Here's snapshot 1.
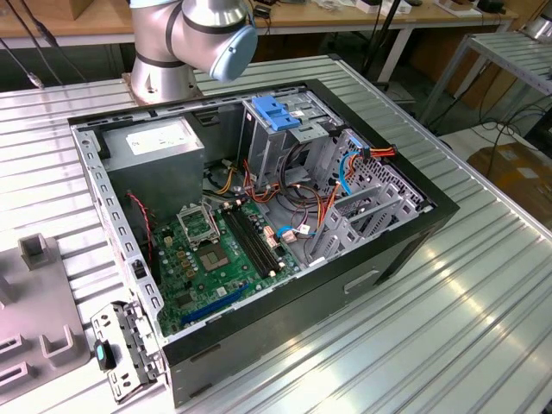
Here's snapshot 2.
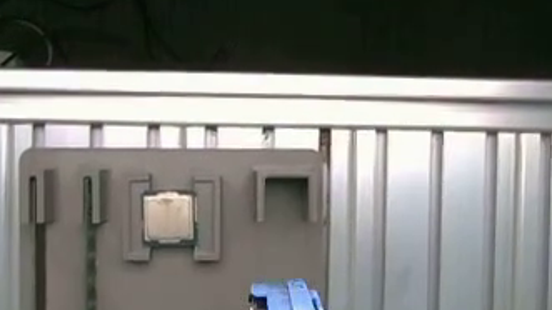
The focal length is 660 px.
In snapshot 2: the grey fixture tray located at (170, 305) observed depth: 452 mm
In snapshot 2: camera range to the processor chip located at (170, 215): 439 mm
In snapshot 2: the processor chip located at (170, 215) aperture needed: 34 mm
